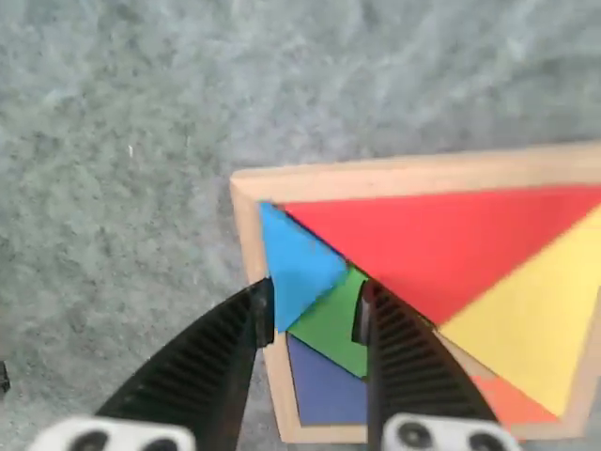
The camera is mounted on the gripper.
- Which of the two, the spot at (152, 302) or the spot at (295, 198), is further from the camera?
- The spot at (152, 302) is further away.
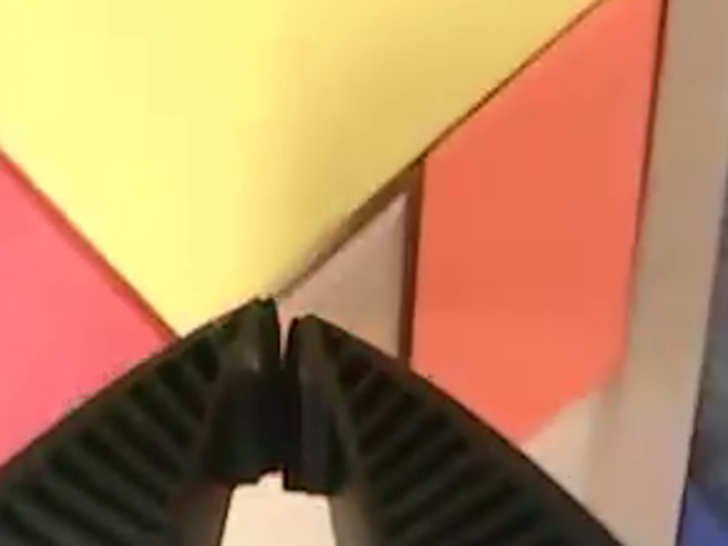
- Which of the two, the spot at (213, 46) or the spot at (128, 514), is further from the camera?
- The spot at (213, 46) is further away.
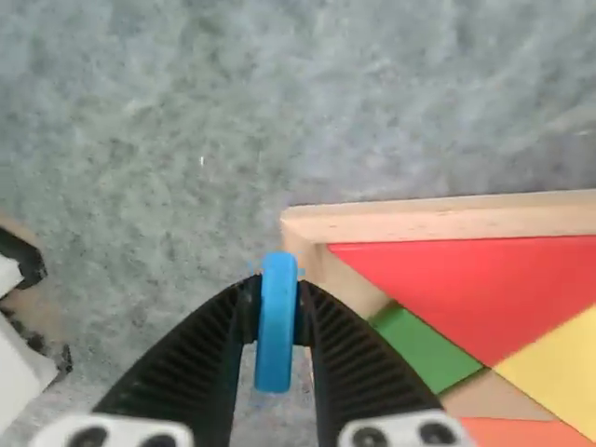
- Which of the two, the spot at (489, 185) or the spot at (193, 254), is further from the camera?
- The spot at (193, 254) is further away.
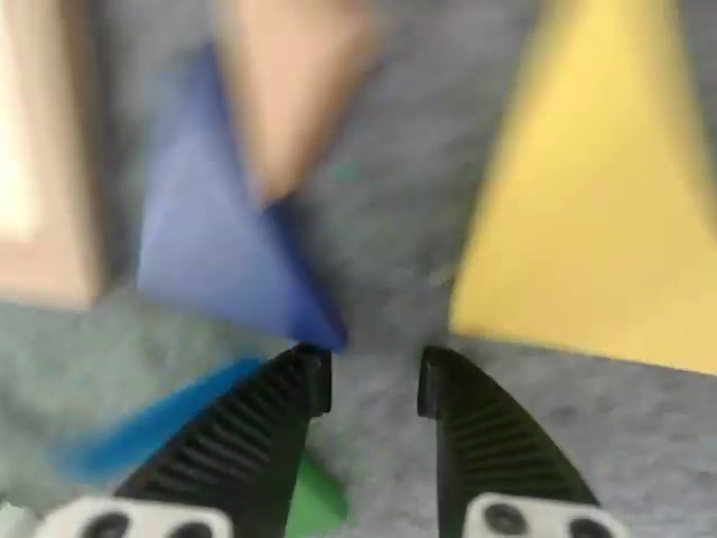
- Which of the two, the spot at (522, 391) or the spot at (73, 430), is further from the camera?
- The spot at (73, 430) is further away.
